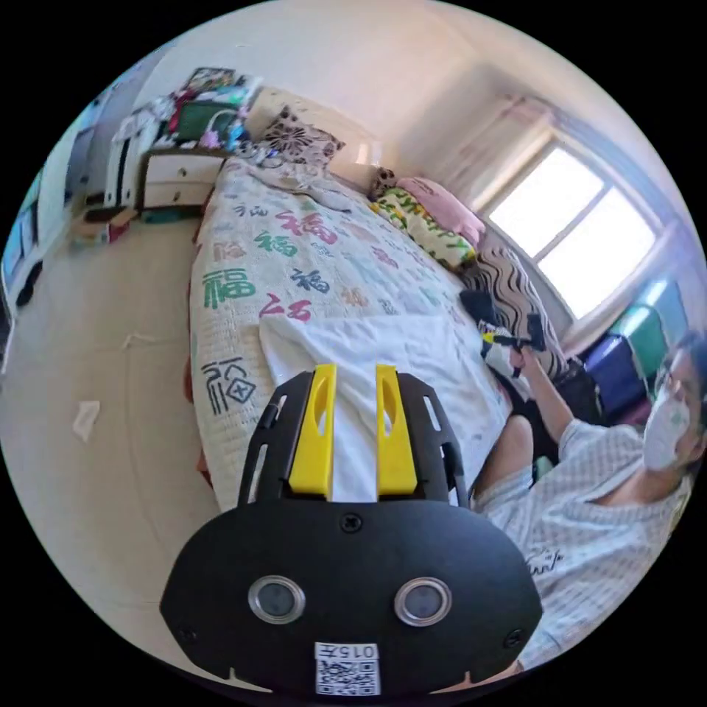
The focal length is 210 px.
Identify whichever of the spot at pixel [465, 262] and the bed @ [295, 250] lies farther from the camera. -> spot at pixel [465, 262]
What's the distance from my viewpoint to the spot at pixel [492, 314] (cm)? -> 94.5
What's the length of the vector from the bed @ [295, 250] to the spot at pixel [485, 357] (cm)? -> 77.9
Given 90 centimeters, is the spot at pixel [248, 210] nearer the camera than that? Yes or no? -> yes
